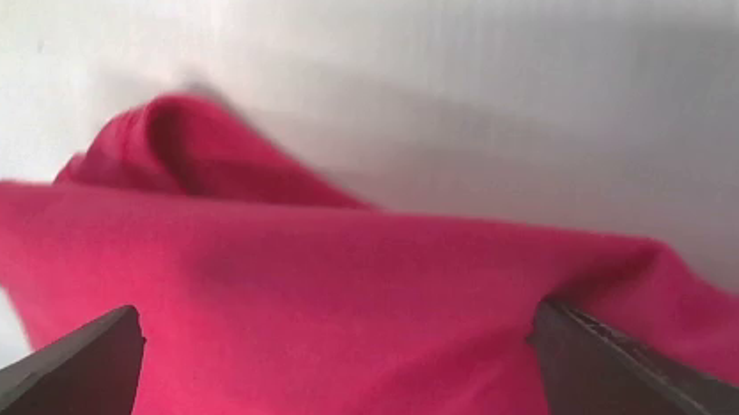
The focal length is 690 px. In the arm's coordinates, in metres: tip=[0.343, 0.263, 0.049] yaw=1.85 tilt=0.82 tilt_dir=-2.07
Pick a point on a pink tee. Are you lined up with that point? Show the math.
Pink tee: pixel (360, 373)
Going straight down, the gripper lands at: (376, 299)
Offset right in the picture: about -0.004 m
Offset up in the picture: about -0.021 m
Picture right, in the arm's axes = (cos(yaw), sin(yaw)) = (cos(1.85), sin(1.85)) = (-0.276, 0.961)
Picture up, in the arm's axes = (-sin(yaw), cos(yaw)) = (-0.961, -0.276)
Move = offset right * picture right + offset up * picture up = -0.004 * (-0.276, 0.961) + (-0.021) * (-0.961, -0.276) = (0.021, 0.002) m
New position = tip + move = (0.343, 0.263) + (0.021, 0.002) = (0.364, 0.265) m
Distance to move = sqrt(0.021^2 + 0.002^2) = 0.021 m
Lined up (within 0.02 m)? 0.021 >= 0.02, so no
